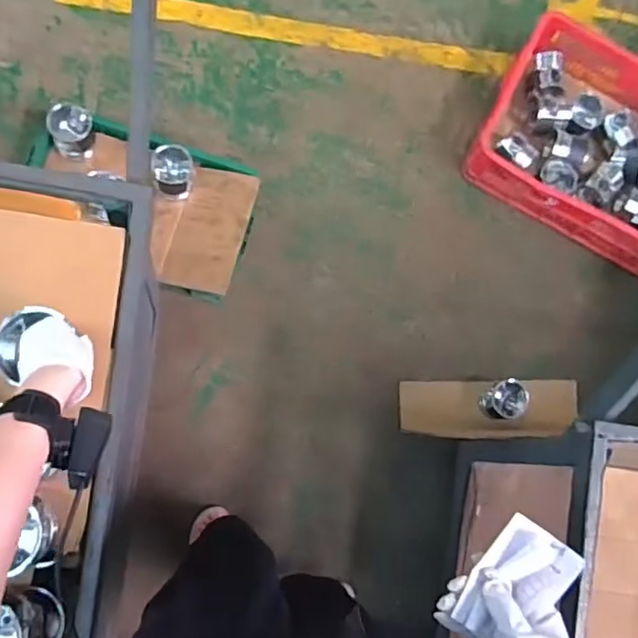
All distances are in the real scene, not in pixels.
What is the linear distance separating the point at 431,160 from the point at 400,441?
0.729 m

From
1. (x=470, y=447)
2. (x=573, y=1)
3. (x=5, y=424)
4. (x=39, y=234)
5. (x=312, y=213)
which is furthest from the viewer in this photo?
(x=573, y=1)

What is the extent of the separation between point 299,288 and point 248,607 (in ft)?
3.471

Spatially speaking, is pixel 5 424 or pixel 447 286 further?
pixel 447 286

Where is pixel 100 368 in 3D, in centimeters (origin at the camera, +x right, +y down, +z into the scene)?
(-28.5, 6.7, 74.5)

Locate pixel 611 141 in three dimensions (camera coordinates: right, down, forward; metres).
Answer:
(0.734, -0.433, 1.605)

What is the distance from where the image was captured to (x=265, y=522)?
1374 millimetres

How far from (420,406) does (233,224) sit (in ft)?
2.060

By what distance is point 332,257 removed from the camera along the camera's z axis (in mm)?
1559

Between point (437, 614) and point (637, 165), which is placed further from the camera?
point (637, 165)

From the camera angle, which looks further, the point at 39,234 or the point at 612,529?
the point at 612,529

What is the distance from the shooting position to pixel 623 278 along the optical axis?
1623 mm

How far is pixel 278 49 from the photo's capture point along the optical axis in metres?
1.615

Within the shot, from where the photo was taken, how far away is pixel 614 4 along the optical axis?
5.690 ft

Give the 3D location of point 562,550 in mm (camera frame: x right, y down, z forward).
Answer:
(192, 185, 453)

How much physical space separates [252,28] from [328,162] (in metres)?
0.396

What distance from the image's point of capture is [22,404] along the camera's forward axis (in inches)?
18.60

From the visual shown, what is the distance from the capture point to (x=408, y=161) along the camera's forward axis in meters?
1.617

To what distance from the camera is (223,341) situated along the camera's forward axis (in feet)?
4.699

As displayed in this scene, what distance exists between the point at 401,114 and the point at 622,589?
49.62 inches

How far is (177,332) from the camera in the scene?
1.377 metres

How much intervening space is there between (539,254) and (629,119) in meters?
0.382

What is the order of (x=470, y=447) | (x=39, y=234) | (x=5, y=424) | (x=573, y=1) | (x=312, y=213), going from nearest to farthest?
(x=5, y=424) < (x=39, y=234) < (x=470, y=447) < (x=312, y=213) < (x=573, y=1)
